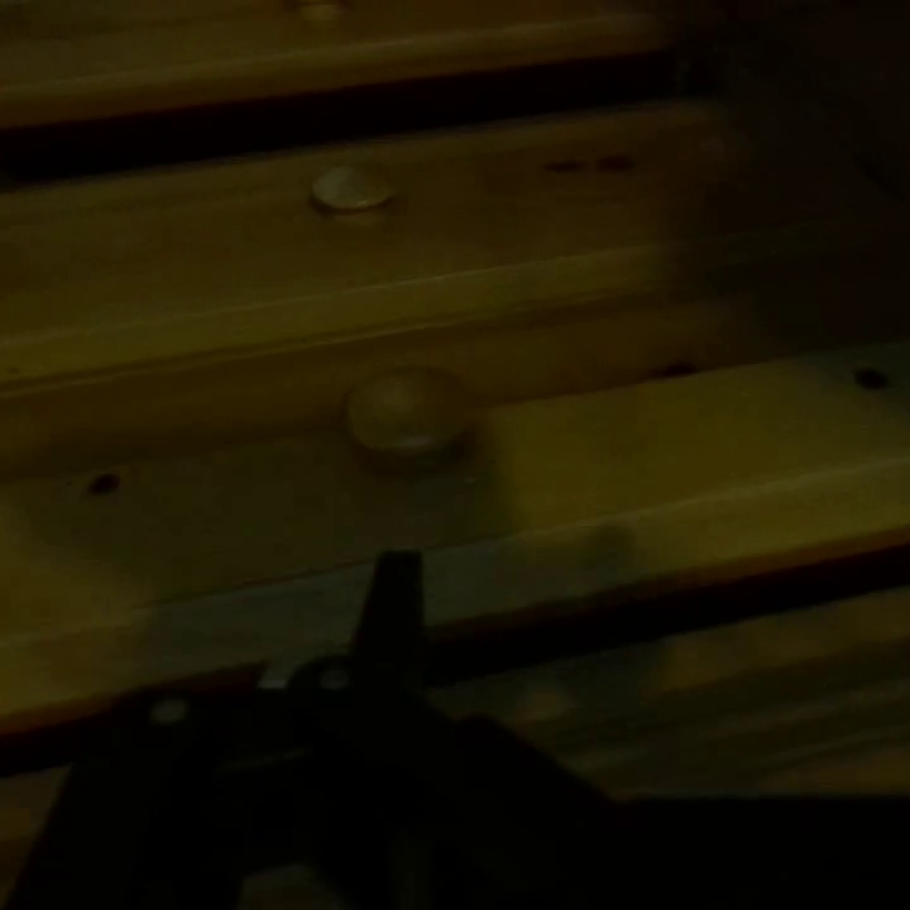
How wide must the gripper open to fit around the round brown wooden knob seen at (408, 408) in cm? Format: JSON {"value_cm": 4.6}
